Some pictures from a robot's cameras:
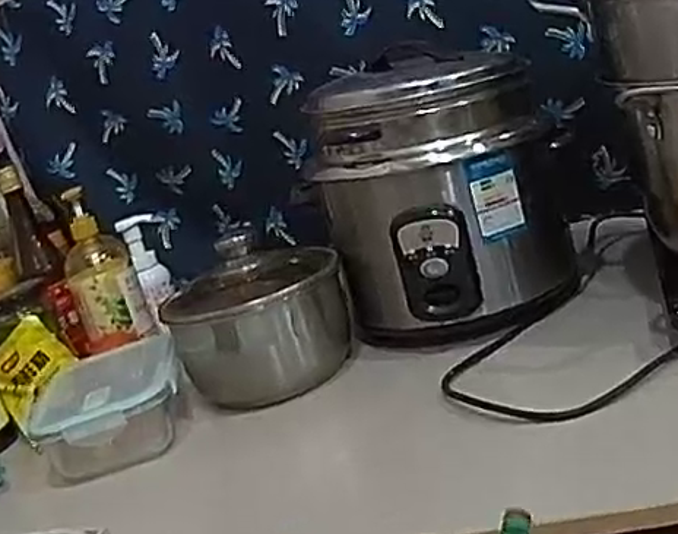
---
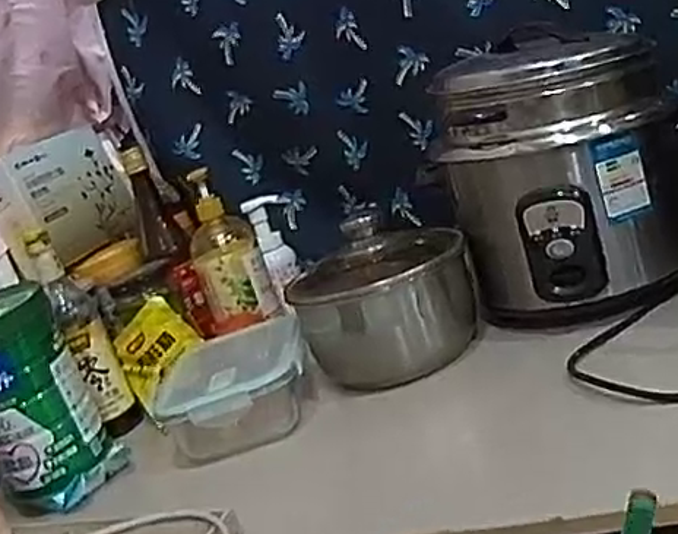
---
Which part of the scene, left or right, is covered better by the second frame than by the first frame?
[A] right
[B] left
B
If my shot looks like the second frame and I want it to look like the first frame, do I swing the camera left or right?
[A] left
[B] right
B
